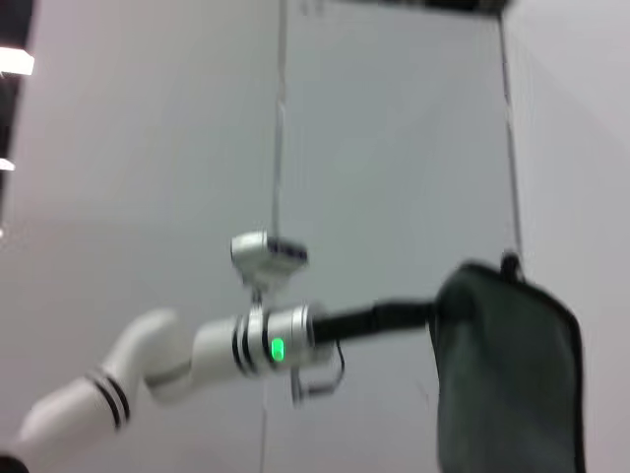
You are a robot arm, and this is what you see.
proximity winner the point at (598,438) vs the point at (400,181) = point at (598,438)
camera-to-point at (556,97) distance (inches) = 35.4
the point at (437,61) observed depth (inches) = 39.6
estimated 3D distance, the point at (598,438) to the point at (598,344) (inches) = 4.8
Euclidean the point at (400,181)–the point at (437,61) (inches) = 8.9
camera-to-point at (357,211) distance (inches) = 36.6
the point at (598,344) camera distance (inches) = 31.6
